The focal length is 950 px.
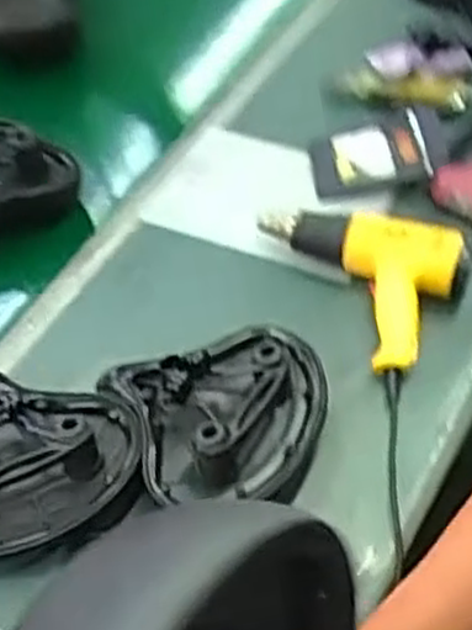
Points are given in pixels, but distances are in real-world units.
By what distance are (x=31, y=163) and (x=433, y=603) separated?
0.975m

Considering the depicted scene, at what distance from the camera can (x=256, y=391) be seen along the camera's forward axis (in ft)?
3.140

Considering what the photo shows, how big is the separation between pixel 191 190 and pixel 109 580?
107.5cm

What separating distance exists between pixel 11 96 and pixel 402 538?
1.222m

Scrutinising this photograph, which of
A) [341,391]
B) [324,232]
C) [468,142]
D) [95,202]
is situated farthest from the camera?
[95,202]

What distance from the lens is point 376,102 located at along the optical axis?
142.6cm

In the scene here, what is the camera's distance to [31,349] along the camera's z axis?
114.6 cm

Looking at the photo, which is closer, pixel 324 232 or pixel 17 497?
pixel 17 497

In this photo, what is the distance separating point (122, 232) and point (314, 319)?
27.9 centimetres

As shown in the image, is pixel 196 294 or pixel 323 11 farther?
pixel 323 11

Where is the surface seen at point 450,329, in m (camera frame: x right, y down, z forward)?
(0.260, 0.019, 1.157)

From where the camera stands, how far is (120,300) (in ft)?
3.936

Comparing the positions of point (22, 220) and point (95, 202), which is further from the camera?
point (95, 202)

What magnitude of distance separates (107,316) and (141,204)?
0.192 metres

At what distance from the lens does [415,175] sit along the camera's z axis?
4.420 feet

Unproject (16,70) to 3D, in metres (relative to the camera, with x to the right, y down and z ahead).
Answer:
(-0.389, -0.428, 1.723)

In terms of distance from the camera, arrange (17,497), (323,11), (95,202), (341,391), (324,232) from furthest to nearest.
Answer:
(95,202) > (323,11) > (324,232) > (341,391) > (17,497)

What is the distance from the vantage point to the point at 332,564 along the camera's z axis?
323 mm

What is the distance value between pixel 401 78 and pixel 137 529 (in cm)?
128.3

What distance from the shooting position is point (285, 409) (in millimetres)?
1011

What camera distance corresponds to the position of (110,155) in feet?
6.810

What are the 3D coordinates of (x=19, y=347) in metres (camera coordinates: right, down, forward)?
(-0.271, 0.041, 1.180)

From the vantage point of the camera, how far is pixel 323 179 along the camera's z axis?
1.348 meters
